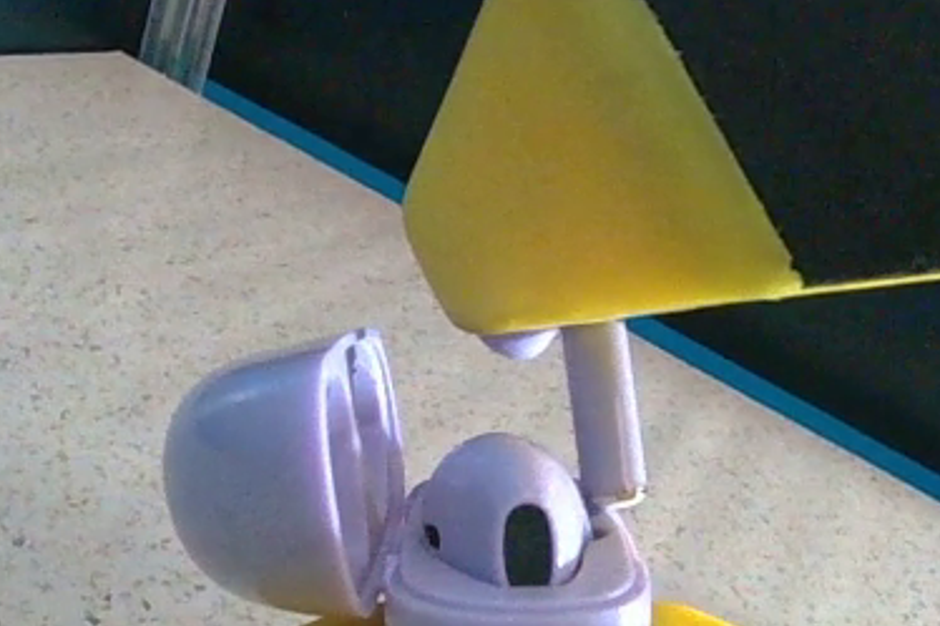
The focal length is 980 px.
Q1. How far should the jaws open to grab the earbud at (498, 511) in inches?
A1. 0.5

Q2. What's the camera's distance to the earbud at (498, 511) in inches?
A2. 2.8

